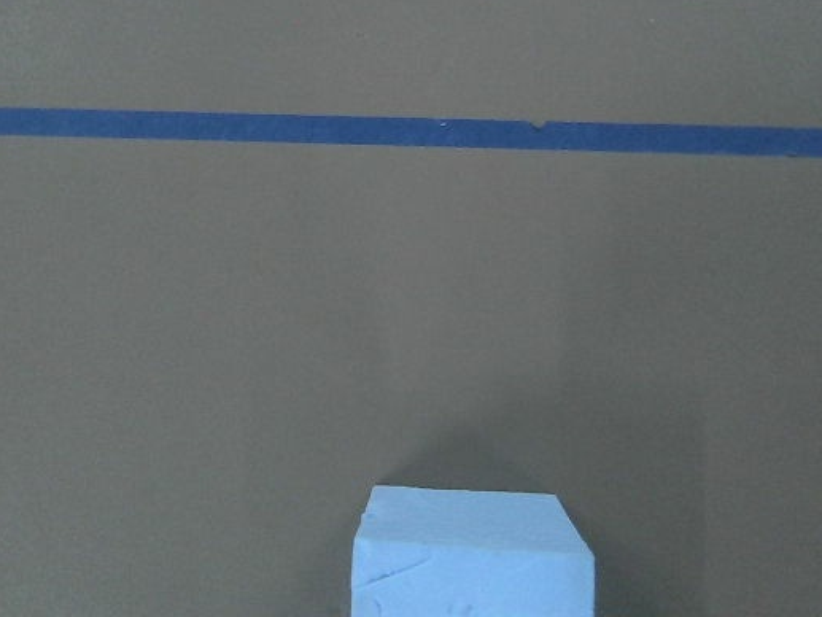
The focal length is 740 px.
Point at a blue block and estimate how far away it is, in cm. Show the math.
Pixel: (436, 552)
Edge pixels: (353, 551), (589, 551)
Size in the image = 589 - 353 = 236 px
True size ≈ 5.8 cm
Depth = focal length · true size / size in the image = 740 · 5.8 / 236 = 18.2 cm
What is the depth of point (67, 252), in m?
0.25
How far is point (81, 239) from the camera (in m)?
0.25
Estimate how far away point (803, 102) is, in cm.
24.5
